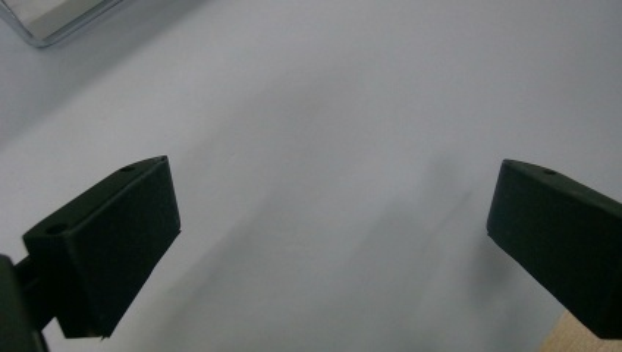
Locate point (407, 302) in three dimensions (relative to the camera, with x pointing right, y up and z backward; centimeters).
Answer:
(3.2, -4.2, -10.6)

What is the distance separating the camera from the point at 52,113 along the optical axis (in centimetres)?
15.3

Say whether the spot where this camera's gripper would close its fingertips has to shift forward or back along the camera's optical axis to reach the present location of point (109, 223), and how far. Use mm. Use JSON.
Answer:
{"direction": "back", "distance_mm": 48}

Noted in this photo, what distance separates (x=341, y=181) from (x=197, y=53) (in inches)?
3.94

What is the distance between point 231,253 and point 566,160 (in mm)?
133

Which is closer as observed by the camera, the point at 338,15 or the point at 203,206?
the point at 203,206

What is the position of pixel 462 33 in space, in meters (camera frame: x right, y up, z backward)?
(0.072, 0.068, -0.151)

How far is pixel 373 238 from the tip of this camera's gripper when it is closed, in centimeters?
2.5

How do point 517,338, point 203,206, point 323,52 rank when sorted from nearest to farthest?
point 517,338 < point 203,206 < point 323,52

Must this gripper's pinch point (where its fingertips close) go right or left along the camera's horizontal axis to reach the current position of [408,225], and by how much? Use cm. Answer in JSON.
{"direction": "right", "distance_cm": 2.6}

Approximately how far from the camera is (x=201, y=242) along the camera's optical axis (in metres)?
0.121

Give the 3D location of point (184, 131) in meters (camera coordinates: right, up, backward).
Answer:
(-0.057, 0.020, -0.142)

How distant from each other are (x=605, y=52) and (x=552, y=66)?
24mm

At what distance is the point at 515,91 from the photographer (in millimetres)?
136

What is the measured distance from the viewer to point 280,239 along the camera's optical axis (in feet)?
0.390

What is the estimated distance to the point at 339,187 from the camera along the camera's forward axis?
0.125 metres

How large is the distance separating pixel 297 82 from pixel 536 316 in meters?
0.127

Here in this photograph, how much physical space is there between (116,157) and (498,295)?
0.522 ft

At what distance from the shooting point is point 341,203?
4.82 inches

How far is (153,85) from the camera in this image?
0.154 metres

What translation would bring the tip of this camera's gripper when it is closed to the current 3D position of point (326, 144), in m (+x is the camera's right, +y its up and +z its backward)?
(-0.004, 0.015, -0.022)

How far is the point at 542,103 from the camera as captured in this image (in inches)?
5.21

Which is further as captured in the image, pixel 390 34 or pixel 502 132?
pixel 390 34

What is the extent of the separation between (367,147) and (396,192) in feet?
0.073

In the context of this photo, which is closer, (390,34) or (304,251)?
(304,251)

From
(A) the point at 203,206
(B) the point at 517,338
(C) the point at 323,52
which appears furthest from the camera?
(C) the point at 323,52

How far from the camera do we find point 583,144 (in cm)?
12.4
